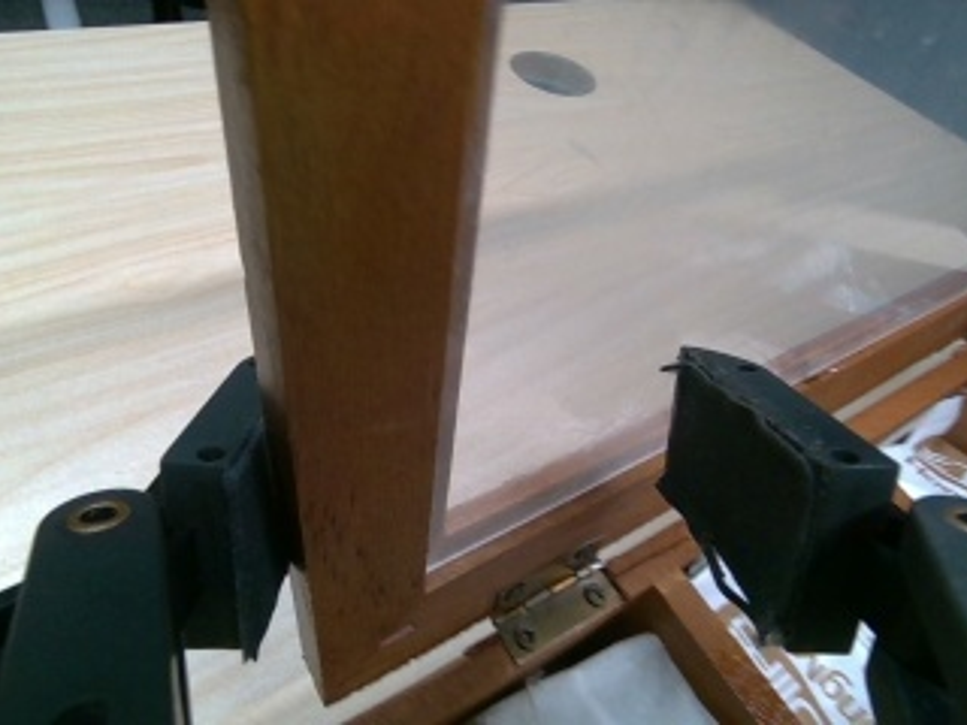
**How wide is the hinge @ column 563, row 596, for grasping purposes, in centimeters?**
1.2

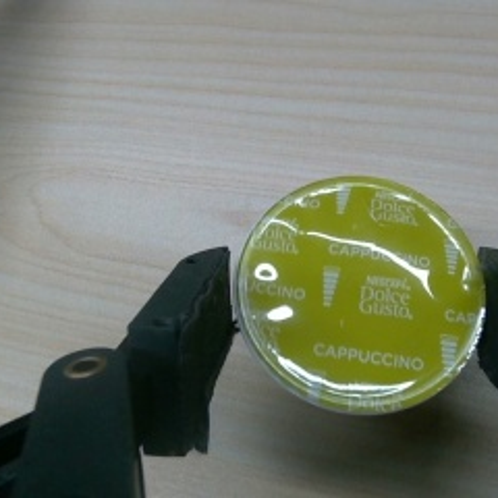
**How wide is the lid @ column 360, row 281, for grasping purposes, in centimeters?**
4.5

